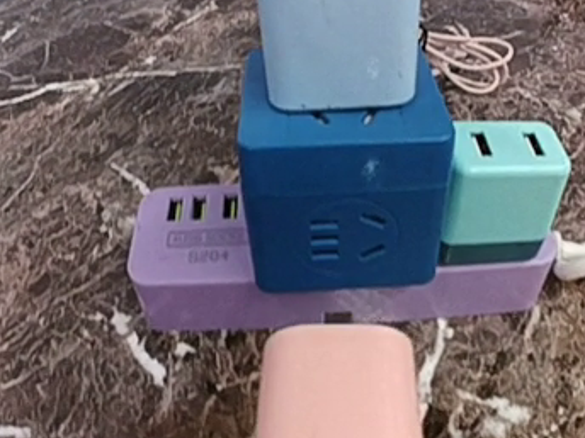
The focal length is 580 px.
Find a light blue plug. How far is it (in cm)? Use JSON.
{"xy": [337, 22], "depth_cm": 14.1}
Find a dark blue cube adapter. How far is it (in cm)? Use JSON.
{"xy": [340, 201], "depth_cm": 16.4}
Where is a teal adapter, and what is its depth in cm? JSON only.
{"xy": [502, 192], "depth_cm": 17.6}
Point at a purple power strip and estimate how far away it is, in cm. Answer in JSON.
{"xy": [187, 277], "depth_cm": 19.7}
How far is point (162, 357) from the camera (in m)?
0.208
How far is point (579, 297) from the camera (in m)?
0.227
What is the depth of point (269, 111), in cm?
16.0
